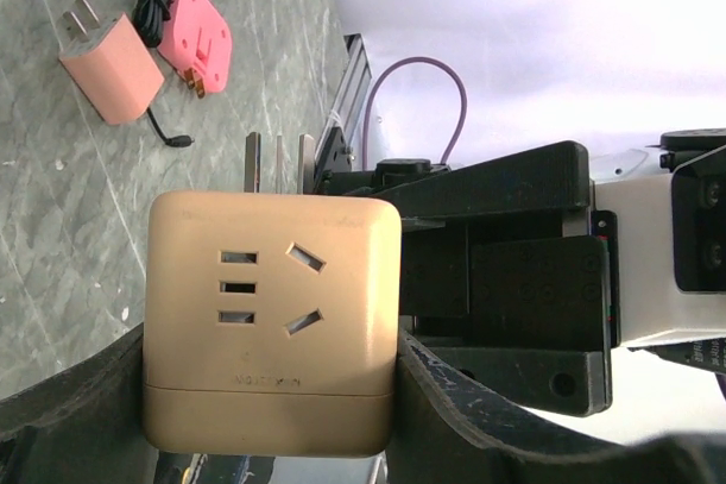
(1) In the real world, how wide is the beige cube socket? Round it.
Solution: 5 centimetres
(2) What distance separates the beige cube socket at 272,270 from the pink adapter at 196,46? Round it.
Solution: 29 centimetres
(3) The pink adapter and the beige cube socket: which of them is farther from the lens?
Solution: The pink adapter
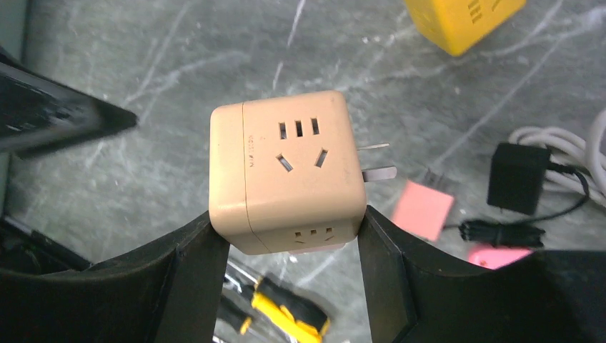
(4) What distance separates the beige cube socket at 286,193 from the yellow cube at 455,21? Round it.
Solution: 18 centimetres
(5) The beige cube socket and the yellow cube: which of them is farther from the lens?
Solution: The yellow cube
